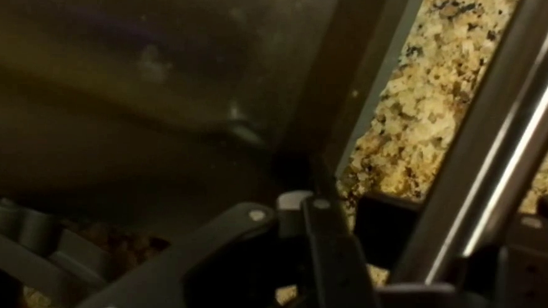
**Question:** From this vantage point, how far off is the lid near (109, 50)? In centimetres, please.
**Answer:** Around 13.9 cm

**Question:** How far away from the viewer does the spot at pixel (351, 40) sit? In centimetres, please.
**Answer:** Around 16.0 cm

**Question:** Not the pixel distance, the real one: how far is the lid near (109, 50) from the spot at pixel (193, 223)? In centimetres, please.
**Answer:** Around 6.3 cm

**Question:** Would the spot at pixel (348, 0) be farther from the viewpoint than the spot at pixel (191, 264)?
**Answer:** Yes

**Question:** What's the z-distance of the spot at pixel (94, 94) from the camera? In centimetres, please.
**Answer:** Around 14.6 cm

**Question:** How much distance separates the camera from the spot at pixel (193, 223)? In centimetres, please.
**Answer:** Around 11.6 cm

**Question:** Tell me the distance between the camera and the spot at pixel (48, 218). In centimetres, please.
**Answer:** Around 16.7 cm

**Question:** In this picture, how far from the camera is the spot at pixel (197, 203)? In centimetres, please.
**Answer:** Around 17.0 cm

